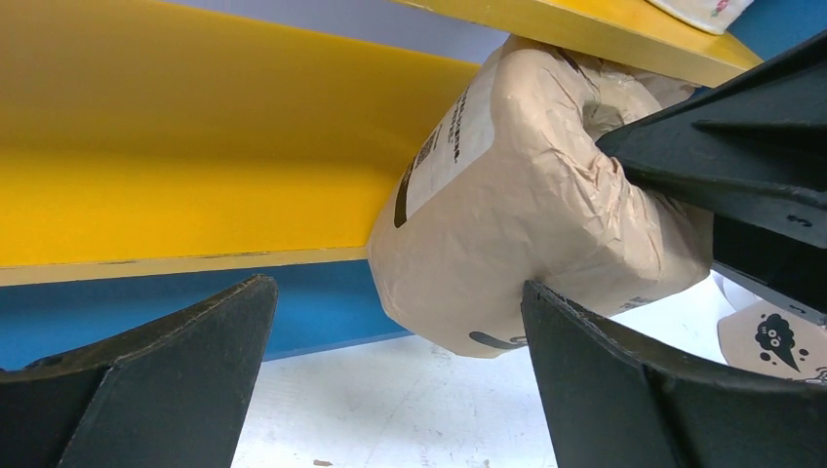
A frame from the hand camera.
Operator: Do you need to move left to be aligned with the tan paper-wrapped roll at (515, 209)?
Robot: no
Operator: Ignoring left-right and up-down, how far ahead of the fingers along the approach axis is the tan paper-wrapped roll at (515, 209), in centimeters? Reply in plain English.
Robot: The along-axis distance from the fingertips to the tan paper-wrapped roll at (515, 209) works out to 1.2 centimeters.
